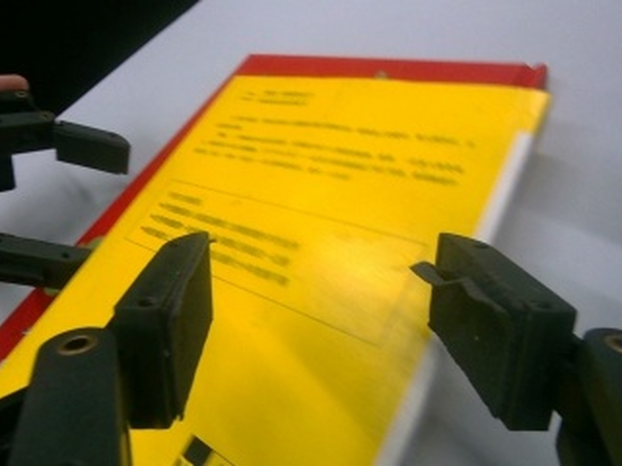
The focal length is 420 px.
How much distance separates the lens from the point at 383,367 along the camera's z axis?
0.389ft

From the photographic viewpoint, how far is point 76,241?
241 mm

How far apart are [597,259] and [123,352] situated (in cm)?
13.7

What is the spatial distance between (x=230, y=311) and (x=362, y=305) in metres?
0.043

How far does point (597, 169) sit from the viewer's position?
153 millimetres

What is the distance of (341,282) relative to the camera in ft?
0.452

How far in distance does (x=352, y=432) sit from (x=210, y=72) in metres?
0.269

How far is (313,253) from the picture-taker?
147 mm

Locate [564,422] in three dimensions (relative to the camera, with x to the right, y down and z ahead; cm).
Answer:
(4.0, 3.0, 6.9)

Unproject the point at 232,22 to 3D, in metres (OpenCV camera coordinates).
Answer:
(-0.065, -0.173, 0.342)

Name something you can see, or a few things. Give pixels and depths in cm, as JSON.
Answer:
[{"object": "yellow cover", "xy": [310, 241], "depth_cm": 15.0}]

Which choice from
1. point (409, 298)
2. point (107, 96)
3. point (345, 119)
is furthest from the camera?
point (107, 96)

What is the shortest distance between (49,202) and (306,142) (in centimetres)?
20.5

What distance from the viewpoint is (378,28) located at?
0.258 metres

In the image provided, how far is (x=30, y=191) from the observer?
0.299 m

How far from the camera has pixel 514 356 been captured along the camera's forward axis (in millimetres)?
71

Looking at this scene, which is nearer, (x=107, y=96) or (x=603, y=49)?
(x=603, y=49)

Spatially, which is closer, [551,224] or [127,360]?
[127,360]
